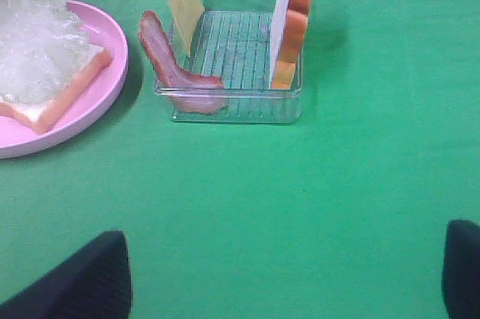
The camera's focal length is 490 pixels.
how far left or right do the fingers have to go to be in line with the reddish-pink bacon strip
Left 10.3 centimetres.
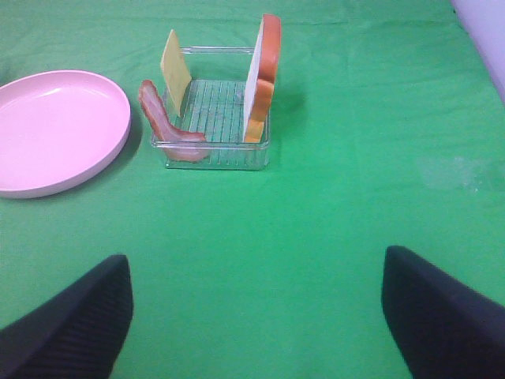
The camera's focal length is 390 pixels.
how far left or right do the fingers have to go to be in line with the reddish-pink bacon strip
Left 10.4 centimetres.
